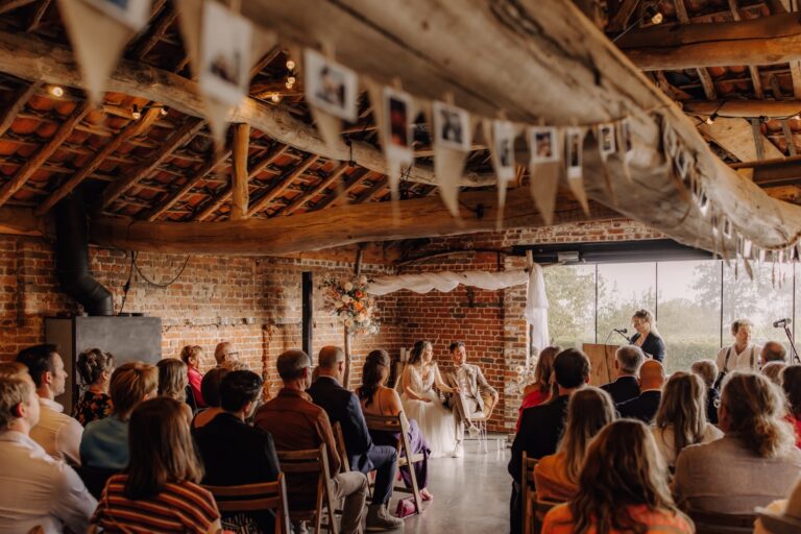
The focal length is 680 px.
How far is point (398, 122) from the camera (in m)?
1.545
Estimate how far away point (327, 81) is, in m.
1.353
